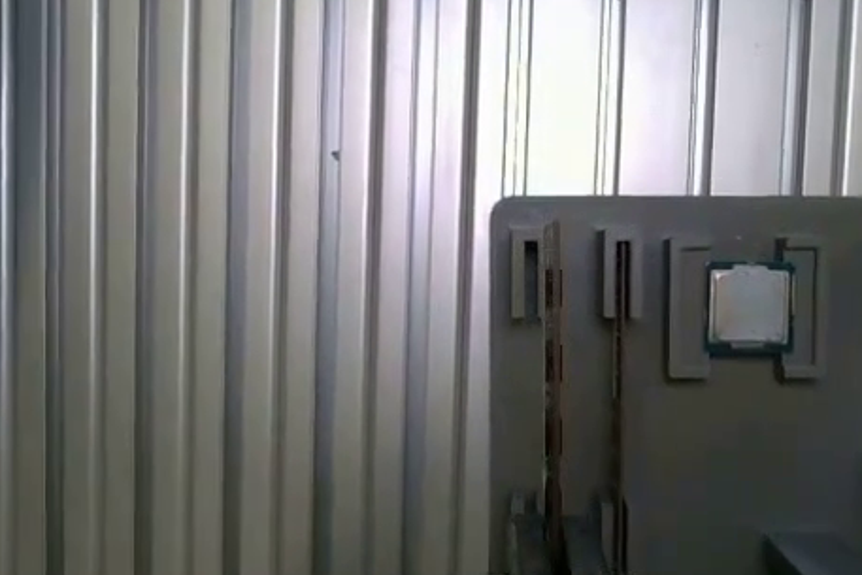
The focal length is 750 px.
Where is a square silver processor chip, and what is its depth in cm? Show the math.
Location: (749, 295)
Edges: (748, 264), (748, 349)
Apparent size = 349 - 264 = 85 px
Physical size ≈ 3.4 cm
Depth = focal length · physical size / apparent size = 750 · 3.4 / 85 = 30.0 cm
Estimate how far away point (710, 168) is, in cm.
31.4
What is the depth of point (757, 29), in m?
0.311
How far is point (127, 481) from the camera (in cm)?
32.4
